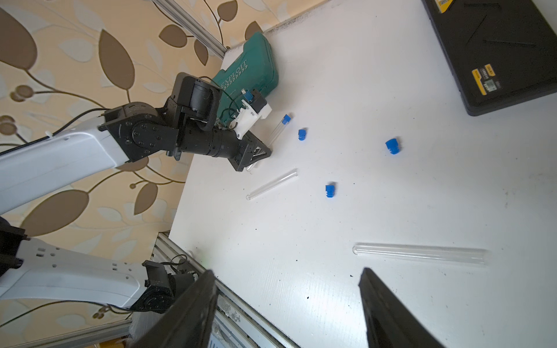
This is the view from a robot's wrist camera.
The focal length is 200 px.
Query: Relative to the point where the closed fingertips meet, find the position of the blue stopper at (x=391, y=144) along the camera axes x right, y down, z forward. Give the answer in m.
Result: (0.173, -0.089, 0.216)
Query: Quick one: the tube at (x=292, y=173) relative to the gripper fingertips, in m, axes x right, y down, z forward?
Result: (0.021, -0.045, 0.328)
